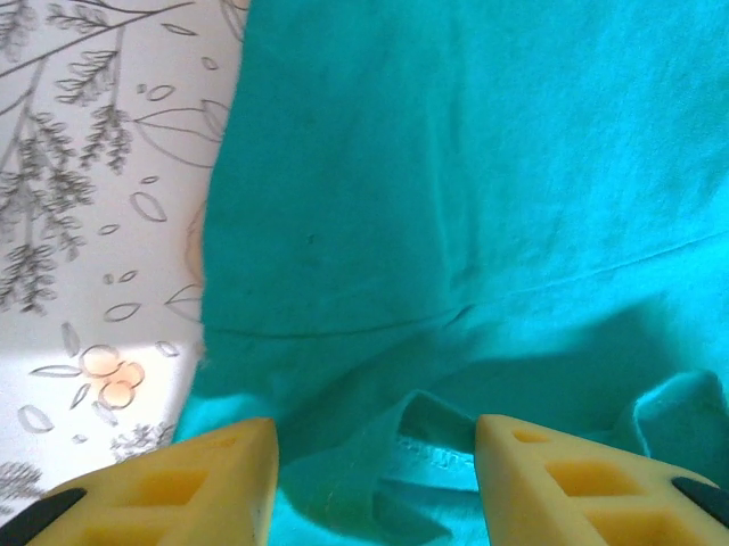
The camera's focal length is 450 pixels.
In three-dimensional space, how far apart are the spot at (129, 32) and the spot at (238, 104)?
[1] 3.1 cm
[2] 5.4 cm
Answer:
[1]
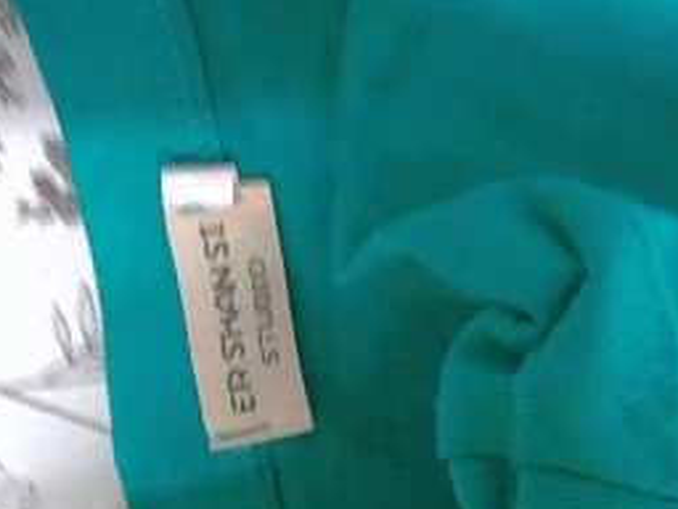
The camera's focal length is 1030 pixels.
In three-dimensional space, how far apart are the spot at (258, 486) and the spot at (70, 104)?
[1] 6.2 cm
[2] 29.7 cm
[3] 65.0 cm
[4] 13.6 cm
Answer:
[1]
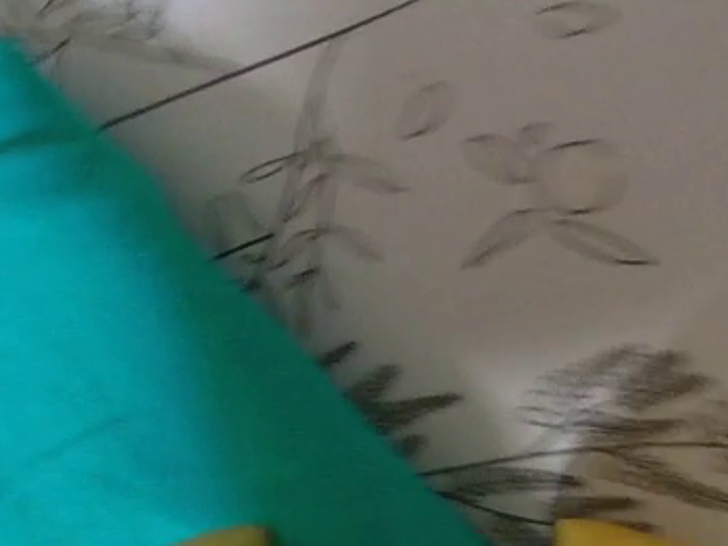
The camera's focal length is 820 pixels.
In three-dimensional space, how far apart are the spot at (172, 355) and the spot at (647, 532)?
[1] 5.9 cm
[2] 11.7 cm
Answer:
[1]
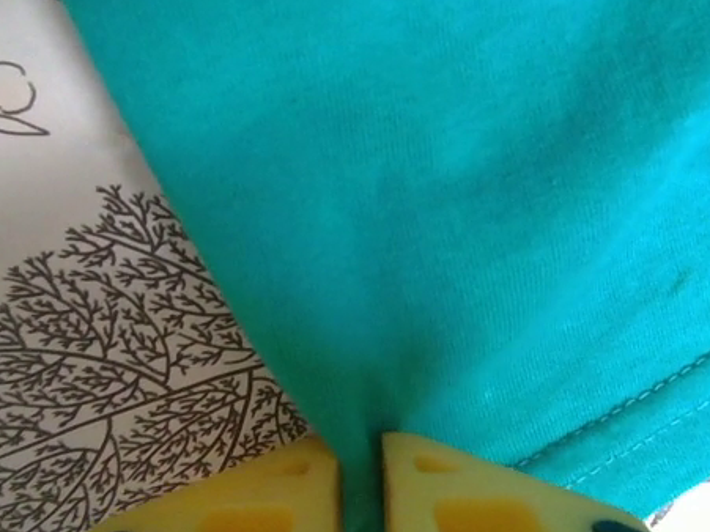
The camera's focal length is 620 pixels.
In three-dimensional space, how far apart are the spot at (233, 136) and the spot at (624, 342)?
[1] 11.7 cm
[2] 6.8 cm
Answer:
[2]
